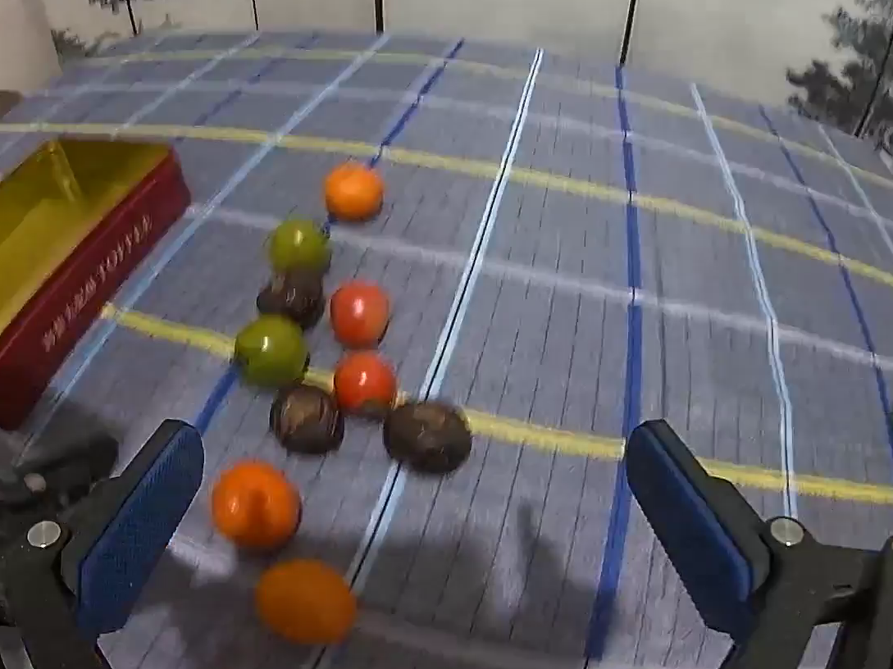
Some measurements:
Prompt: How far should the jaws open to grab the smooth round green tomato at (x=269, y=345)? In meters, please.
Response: 0.035m

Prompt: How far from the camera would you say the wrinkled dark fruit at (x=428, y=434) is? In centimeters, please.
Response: 19.4cm

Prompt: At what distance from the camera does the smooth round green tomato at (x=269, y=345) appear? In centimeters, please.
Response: 22.4cm

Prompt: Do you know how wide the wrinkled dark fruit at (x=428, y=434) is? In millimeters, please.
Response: 36mm

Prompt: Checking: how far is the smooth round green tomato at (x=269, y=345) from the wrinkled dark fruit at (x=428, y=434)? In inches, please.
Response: 3.3in

